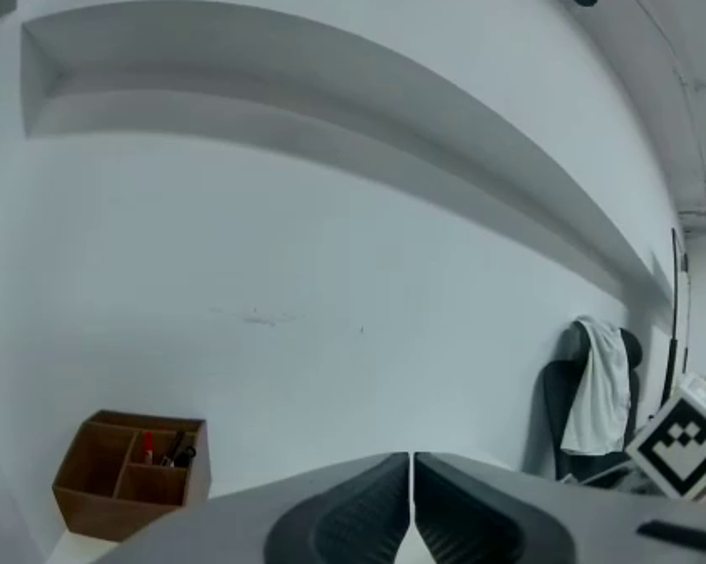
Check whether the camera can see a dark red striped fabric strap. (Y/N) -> N
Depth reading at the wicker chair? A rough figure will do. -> no wicker chair in view
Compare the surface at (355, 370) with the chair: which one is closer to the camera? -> the surface at (355, 370)
